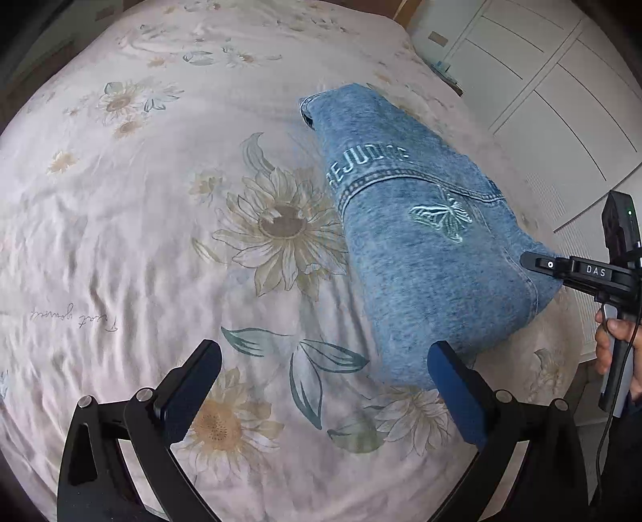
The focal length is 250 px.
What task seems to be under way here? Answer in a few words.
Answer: Folding a denim garment
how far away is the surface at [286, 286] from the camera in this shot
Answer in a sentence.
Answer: The estimated depth of the surface at [286, 286] from the camera is 0.218 m.
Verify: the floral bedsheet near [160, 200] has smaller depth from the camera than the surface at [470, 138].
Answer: yes
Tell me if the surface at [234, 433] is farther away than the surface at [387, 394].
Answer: no
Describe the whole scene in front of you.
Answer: A folded blue denim garment with pale lettering and a butterfly design lies on a bed covered with a pale, flower-patterned sheet. Your two dark gripper jaws reach in from the bottom of the view, and at the right a person's hand holds another gripper device marked "DAS" next to the denim. White panelled furniture or doors can be seen beyond the bed.
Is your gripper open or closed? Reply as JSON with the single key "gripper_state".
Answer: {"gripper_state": "open"}
